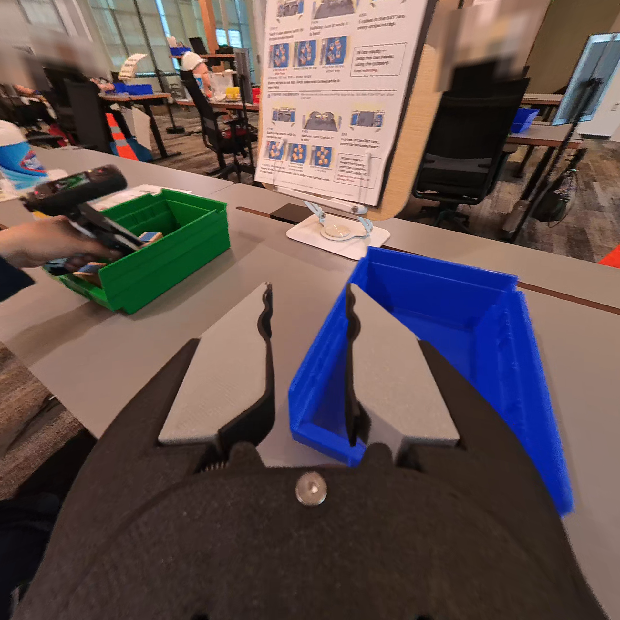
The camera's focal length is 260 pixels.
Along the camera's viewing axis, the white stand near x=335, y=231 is 0.650 m out.
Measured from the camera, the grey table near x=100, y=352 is 0.399 m away.
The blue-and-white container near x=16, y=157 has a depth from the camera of 0.624 m.
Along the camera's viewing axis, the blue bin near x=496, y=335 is 0.347 m out.
